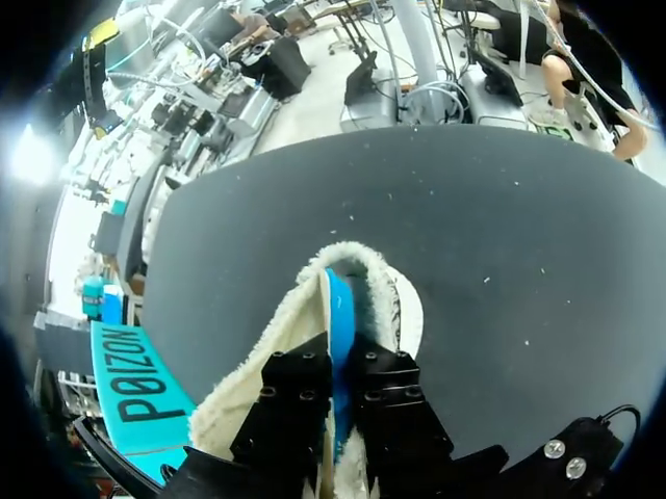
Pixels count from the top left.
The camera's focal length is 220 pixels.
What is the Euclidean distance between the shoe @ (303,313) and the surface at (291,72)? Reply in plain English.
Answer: Close to 216.3 cm.
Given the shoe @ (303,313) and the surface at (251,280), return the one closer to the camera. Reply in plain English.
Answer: That would be the shoe @ (303,313).
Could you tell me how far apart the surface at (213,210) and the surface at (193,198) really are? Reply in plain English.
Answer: ~11.6 cm
